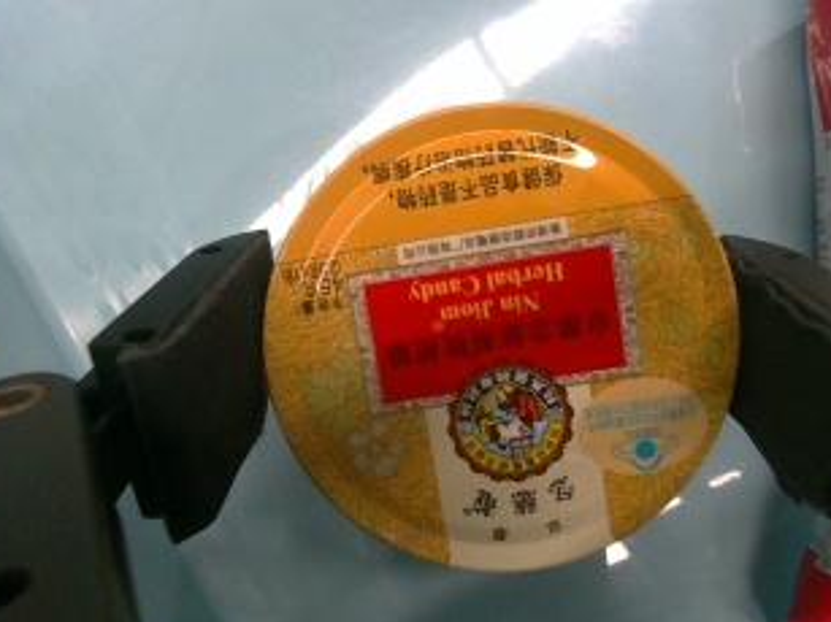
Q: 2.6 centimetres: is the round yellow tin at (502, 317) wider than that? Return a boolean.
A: true
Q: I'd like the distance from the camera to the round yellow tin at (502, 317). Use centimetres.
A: ~7 centimetres
